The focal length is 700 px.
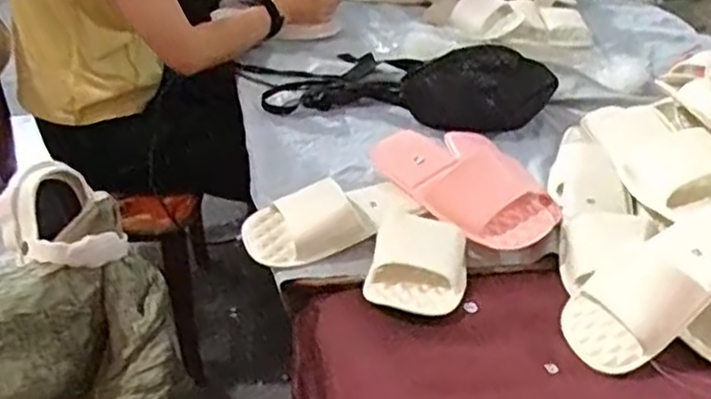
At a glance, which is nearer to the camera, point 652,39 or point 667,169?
point 667,169

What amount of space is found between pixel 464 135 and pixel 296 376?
43.2cm

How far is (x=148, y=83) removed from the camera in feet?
4.036

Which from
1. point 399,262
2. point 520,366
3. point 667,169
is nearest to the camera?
point 520,366

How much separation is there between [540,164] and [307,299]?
1.352 feet

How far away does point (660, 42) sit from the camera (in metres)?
1.438

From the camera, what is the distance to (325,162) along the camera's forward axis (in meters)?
0.919

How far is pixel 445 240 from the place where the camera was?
2.536 ft

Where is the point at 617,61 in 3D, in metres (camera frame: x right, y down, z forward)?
(0.477, -0.251, 1.277)

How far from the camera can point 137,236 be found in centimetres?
122.9

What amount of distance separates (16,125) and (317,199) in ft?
2.890

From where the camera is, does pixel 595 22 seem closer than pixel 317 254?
No

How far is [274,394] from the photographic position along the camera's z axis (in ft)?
4.767

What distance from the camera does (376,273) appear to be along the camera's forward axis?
0.728 meters

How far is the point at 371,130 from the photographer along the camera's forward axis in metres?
1.042

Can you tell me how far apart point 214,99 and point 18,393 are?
642 millimetres

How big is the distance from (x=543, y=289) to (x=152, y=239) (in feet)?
2.420

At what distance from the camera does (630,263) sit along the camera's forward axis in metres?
0.719

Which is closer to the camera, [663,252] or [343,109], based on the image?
[663,252]

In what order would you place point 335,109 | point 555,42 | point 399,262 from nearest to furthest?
point 399,262
point 335,109
point 555,42

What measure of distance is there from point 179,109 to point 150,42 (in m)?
0.138

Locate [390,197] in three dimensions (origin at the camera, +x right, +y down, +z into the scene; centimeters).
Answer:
(4.2, -0.3, 84.5)

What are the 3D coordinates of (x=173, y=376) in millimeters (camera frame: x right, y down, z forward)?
(-201, 195, 773)
